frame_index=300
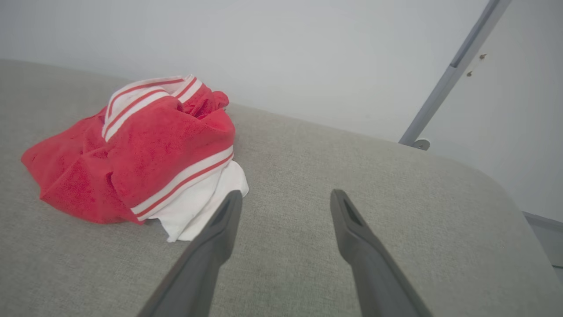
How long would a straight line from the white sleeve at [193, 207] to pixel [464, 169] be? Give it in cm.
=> 41.2 centimetres
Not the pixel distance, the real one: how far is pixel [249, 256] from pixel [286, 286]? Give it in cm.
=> 4.2 centimetres
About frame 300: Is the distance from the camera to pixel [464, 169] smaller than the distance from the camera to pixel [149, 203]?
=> no
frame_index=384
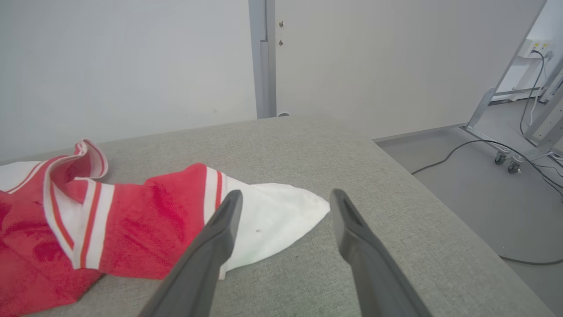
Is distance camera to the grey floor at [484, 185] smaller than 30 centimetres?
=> no
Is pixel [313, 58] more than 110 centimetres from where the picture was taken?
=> no
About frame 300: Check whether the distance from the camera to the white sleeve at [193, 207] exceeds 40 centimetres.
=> no
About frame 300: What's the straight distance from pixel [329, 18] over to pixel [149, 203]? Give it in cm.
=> 42.8 centimetres
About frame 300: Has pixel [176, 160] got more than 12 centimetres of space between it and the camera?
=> yes
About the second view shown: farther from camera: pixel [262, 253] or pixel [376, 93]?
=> pixel [376, 93]
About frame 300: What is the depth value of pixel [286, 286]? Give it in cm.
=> 18.8 centimetres
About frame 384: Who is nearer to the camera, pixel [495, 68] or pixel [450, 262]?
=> pixel [450, 262]
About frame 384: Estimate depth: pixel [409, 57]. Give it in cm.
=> 62.2 centimetres
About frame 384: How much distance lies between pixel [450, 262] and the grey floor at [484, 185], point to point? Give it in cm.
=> 71.9 centimetres
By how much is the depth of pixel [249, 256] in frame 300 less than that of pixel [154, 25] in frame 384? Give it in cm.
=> 19.8 centimetres
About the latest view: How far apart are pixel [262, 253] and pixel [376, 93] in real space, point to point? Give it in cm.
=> 63.1 centimetres
